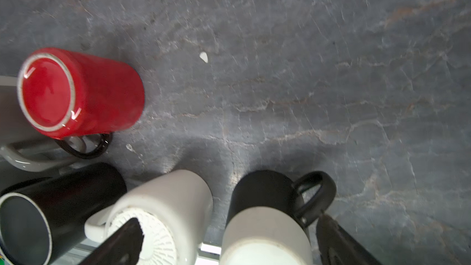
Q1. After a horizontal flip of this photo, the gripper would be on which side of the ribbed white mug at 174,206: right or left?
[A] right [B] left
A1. B

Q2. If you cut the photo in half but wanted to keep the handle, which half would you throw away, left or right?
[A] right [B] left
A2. B

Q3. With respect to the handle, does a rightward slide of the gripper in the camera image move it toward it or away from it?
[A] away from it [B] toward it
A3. B

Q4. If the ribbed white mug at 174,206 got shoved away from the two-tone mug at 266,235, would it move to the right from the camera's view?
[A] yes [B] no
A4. B

